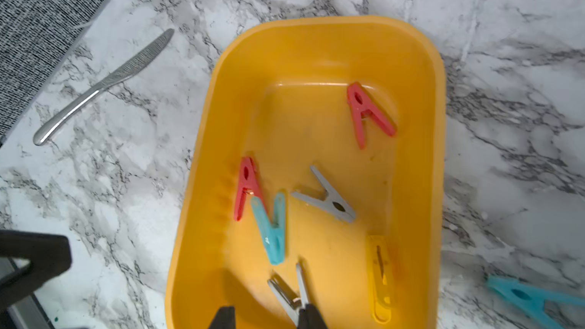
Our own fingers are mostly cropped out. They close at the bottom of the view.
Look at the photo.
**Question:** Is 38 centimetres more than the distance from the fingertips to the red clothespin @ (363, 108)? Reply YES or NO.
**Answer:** YES

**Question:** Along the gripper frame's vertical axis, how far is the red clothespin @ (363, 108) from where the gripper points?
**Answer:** It's 3.8 centimetres up in the gripper's frame.

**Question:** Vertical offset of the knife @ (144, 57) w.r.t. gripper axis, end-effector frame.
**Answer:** You need 7.0 centimetres up.

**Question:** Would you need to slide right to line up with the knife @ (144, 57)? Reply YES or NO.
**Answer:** NO

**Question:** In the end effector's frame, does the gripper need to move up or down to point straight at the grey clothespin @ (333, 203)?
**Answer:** Move the gripper down.

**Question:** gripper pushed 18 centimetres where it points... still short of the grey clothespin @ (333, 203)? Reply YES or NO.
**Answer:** NO

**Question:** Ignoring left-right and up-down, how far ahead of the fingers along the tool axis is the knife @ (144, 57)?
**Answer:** 28.5 centimetres or so.

